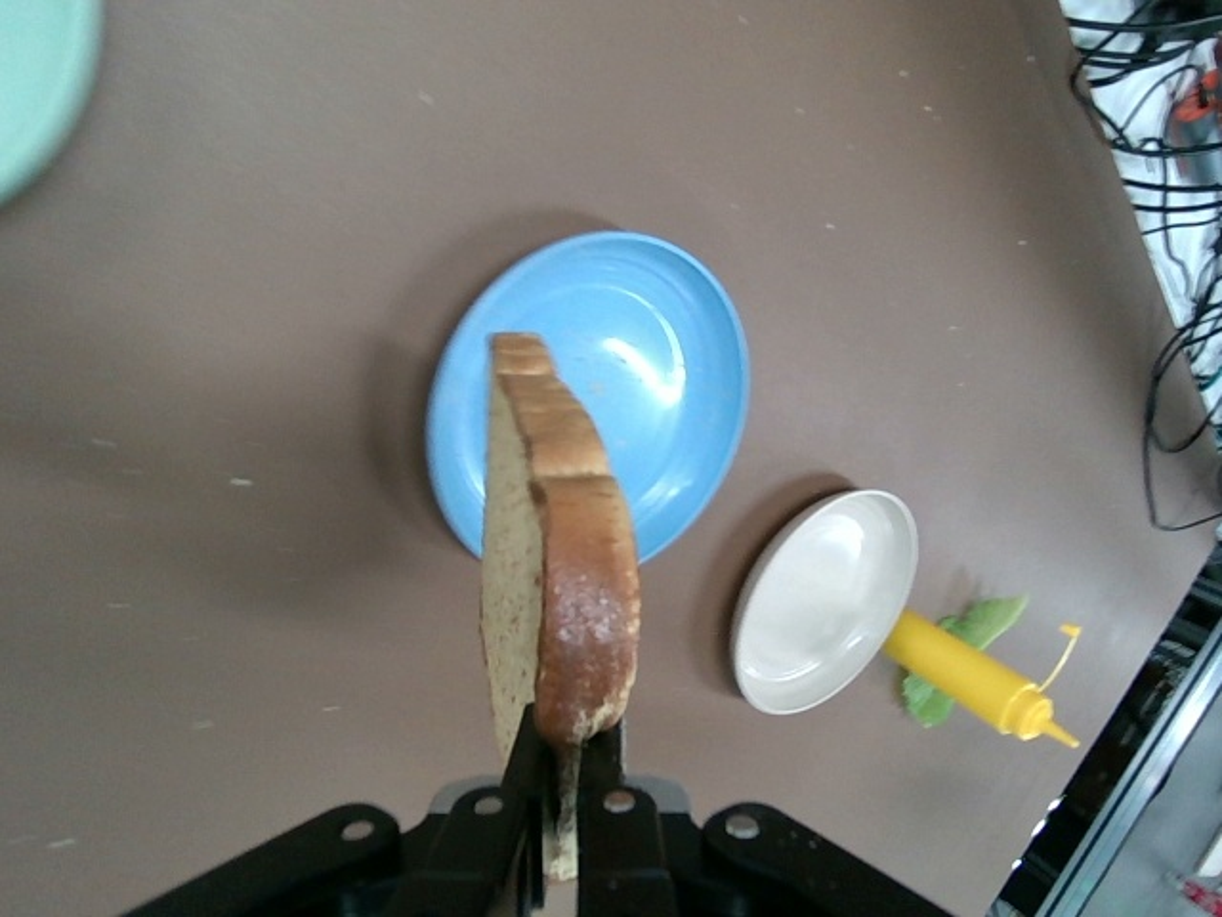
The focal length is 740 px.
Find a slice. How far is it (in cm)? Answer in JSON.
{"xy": [562, 587], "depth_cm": 12.8}
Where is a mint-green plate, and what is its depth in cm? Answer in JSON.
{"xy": [48, 37], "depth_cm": 24.2}
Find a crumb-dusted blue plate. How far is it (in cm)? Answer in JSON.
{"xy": [638, 325], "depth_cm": 41.3}
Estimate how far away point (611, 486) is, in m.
0.141
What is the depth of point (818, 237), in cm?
47.8
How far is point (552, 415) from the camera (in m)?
0.160
